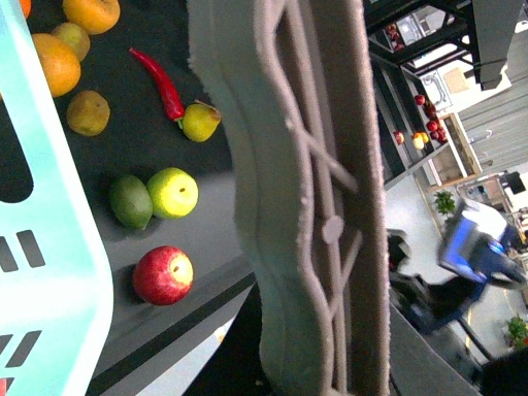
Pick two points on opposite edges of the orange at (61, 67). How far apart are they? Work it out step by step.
True size ≈ 7.3 cm
Edges: (50, 34), (69, 90)
Size in pixels = sqrt((69 - 50)^2 + (90 - 34)^2) = 59 px
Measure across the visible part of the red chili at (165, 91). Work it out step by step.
True size ≈ 13.9 cm
Edges: (141, 51), (181, 118)
Size in pixels = sqrt((181 - 141)^2 + (118 - 51)^2) = 78 px
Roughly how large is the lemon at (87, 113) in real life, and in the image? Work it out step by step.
True size ≈ 6.0 cm
Edges: (81, 133), (95, 92)
Size in pixels = sqrt((95 - 81)^2 + (133 - 92)^2) = 43 px
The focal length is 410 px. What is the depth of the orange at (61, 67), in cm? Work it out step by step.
Distance = focal length * true size / size in pixels = 410 * 7.3 / 59 = 50.7 cm
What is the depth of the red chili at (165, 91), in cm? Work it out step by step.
Distance = focal length * true size / size in pixels = 410 * 13.9 / 78 = 73.1 cm
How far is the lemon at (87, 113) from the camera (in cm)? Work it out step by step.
Distance = focal length * true size / size in pixels = 410 * 6.0 / 43 = 57.2 cm
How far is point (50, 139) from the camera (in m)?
0.21
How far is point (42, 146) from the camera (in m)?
0.21
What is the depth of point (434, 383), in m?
0.06
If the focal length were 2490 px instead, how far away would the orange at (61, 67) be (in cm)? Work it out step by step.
Distance = focal length * true size / size in pixels = 2490 * 7.3 / 59 = 308.1 cm
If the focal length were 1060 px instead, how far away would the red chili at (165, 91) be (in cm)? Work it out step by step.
Distance = focal length * true size / size in pixels = 1060 * 13.9 / 78 = 188.9 cm
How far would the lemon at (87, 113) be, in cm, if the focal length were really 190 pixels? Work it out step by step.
Distance = focal length * true size / size in pixels = 190 * 6.0 / 43 = 26.5 cm
